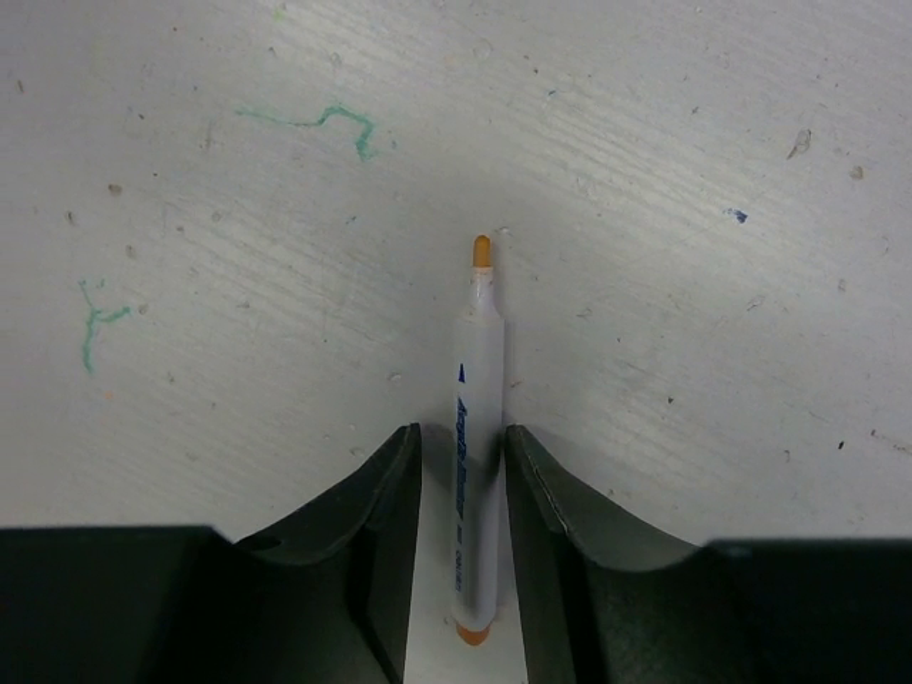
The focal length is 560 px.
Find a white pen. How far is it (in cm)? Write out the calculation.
Pixel: (478, 415)
Opposite edges: (476, 636), (480, 235)
Size in pixels = sqrt((480 - 476)**2 + (636 - 235)**2) = 401 px
Actual size ~ 11.3 cm
Distance = focal length * actual size / size in pixels = 560 * 11.3 / 401 = 15.8 cm
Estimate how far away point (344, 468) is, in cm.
15.8
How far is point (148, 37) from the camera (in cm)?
13.7
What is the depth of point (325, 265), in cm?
14.6
